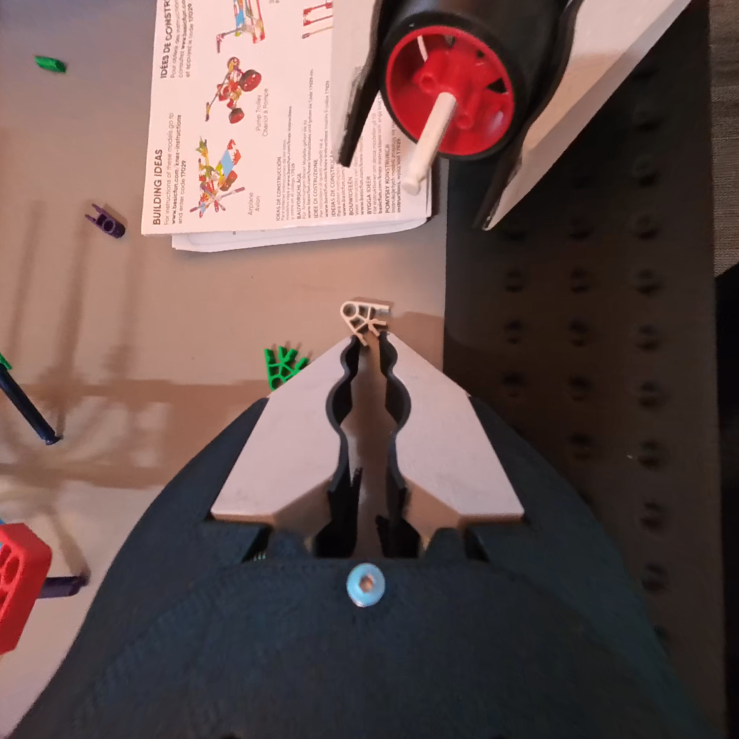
Prompt: Guess how far the spot at pixel (57,303) is from the lens.
Response: 190 millimeters.

Prompt: the depth at the spot at pixel (415,293)?
Response: 153 millimeters.

Prompt: How much farther away does the spot at pixel (294,55) sit than the spot at pixel (715,437)?
Response: 41 millimeters.

